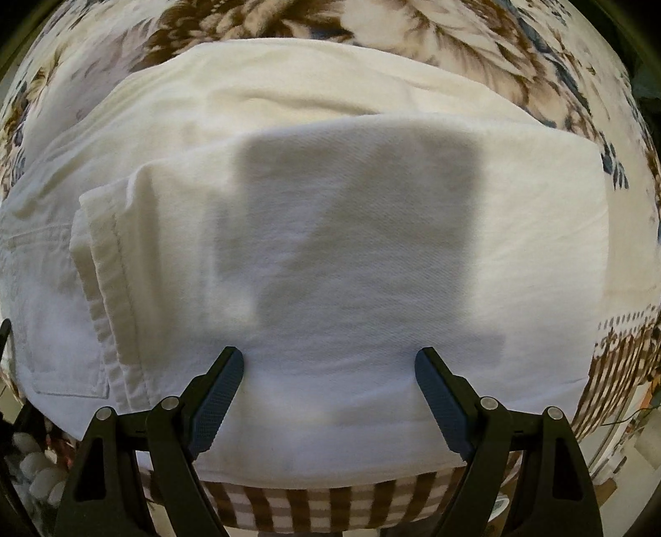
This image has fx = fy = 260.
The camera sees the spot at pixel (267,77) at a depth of 0.12 m.
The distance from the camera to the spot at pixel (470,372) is 0.13 m.
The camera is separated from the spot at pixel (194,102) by 0.12 m.
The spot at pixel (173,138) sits 0.12 m from the camera.
